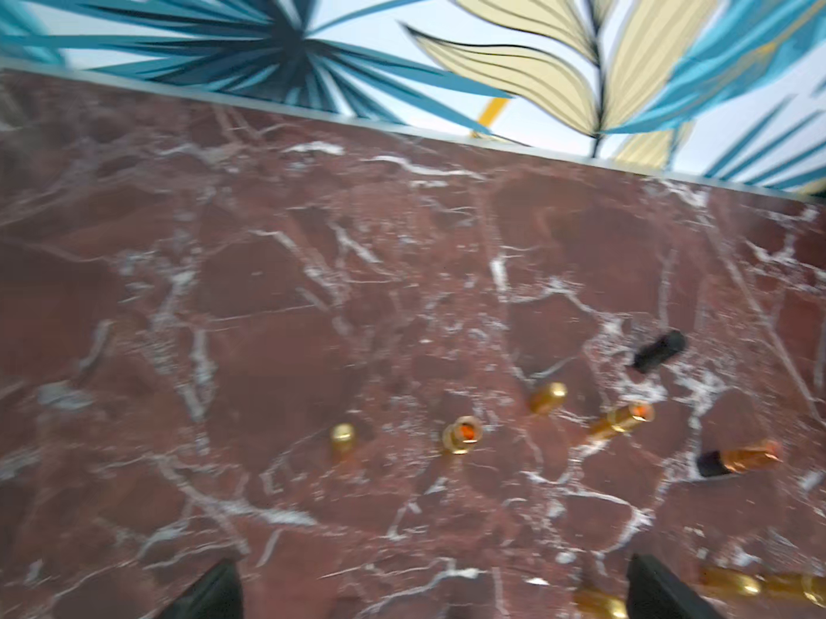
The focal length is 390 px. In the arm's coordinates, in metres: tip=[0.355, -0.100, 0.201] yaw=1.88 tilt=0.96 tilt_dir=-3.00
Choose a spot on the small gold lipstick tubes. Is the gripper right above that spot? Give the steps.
Small gold lipstick tubes: at (619, 421)
Spot straight below the gripper: (371, 568)
Gap right in the picture ~ 0.177 m
Gap up in the picture ~ 0.091 m
Picture right, in the arm's axes = (cos(yaw), sin(yaw)) = (cos(1.88), sin(1.88)) = (-0.304, 0.953)
Picture up, in the arm's axes = (-sin(yaw), cos(yaw)) = (-0.953, -0.304)
Move = gap right * picture right + gap up * picture up = 0.177 * (-0.304, 0.953) + 0.091 * (-0.953, -0.304) = (-0.141, 0.141) m
Target = tip + move = (0.355, -0.100) + (-0.141, 0.141) = (0.214, 0.041) m
Distance to move = sqrt((-0.141)**2 + 0.141**2) = 0.199 m
Lined up (within 0.02 m)? 0.199 >= 0.02, so no
